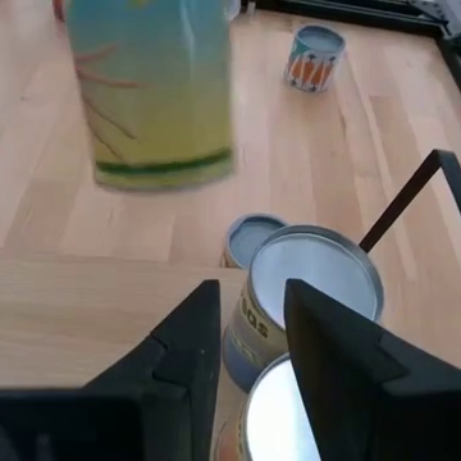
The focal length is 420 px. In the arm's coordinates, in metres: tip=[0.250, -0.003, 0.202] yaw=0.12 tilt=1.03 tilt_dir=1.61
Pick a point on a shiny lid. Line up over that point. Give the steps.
Shiny lid: pixel (309, 254)
Spot straight below the gripper: (192, 454)
Offset right in the image ≈ 0.048 m
Offset up in the image ≈ 0.072 m
Image right, in the arm's axes = (cos(yaw), sin(yaw)) = (cos(0.12), sin(0.12)) = (0.993, 0.120)
Image up, in the arm's axes = (-sin(yaw), cos(yaw)) = (-0.120, 0.993)
Move = offset right · image right + offset up · image up = 0.048 · (0.993, 0.120) + 0.072 · (-0.120, 0.993) = (0.039, 0.077) m
New position = tip + move = (0.250, -0.003) + (0.039, 0.077) = (0.289, 0.074) m
Distance to move = √(0.039² + 0.077²) = 0.086 m
Already lined up (within 0.02 m)? 0.086 ≥ 0.02, so no
